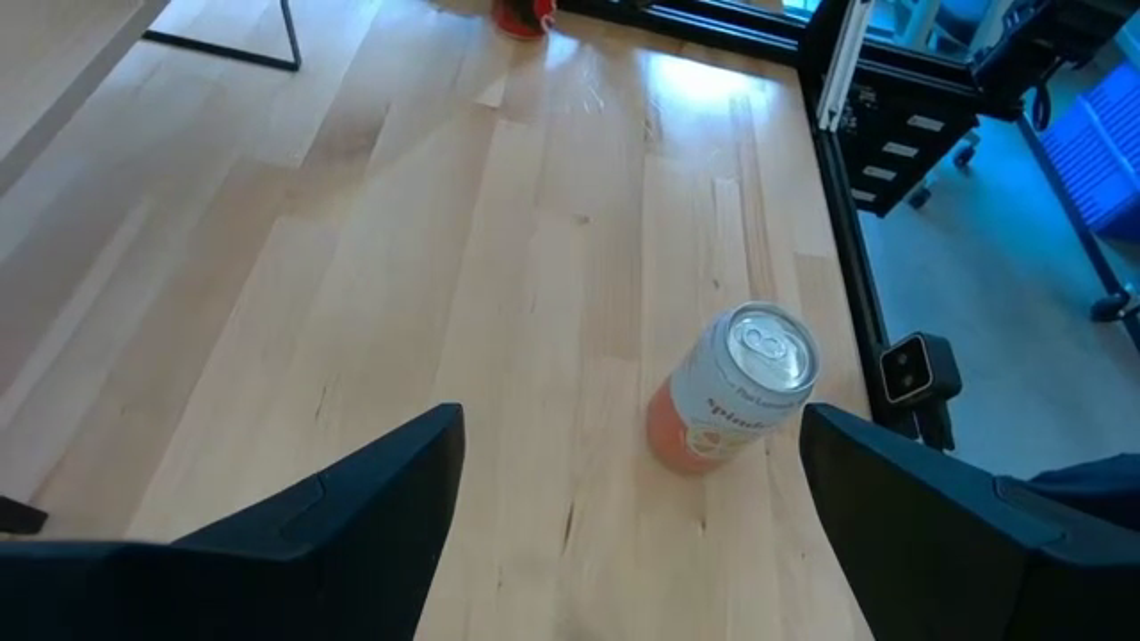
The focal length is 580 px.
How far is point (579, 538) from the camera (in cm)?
35.1
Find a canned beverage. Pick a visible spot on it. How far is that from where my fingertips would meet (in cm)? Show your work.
Where the fingertips would meet: at (628, 427), depth ~ 11.0 cm
Canned beverage: at (741, 381), depth ~ 29.4 cm
Forward = object depth - fingertip depth = 29.4 - 11.0 = 18.4 cm
Right of the fingertips ~ 7.5 cm
Down from the fingertips ~ 0.9 cm
Straight-line distance = sqrt(forward**2 + right**2 + down**2) = sqrt(18.4**2 + 7.5**2 + 0.9**2) = 19.9 cm
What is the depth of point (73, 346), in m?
0.347
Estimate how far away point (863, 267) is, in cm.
52.1
